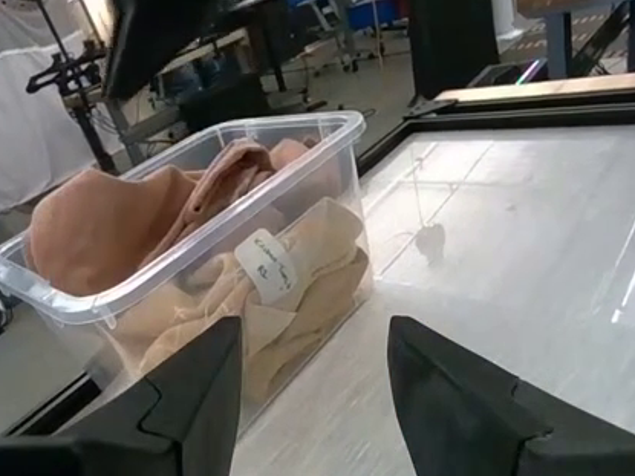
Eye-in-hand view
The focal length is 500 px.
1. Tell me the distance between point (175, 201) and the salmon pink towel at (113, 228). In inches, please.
2.1 in
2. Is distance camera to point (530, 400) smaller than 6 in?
Yes
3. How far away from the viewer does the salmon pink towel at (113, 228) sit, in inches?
12.7 in
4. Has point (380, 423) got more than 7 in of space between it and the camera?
Yes
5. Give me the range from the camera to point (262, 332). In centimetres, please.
32.3 cm
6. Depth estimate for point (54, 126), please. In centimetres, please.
407.6 cm
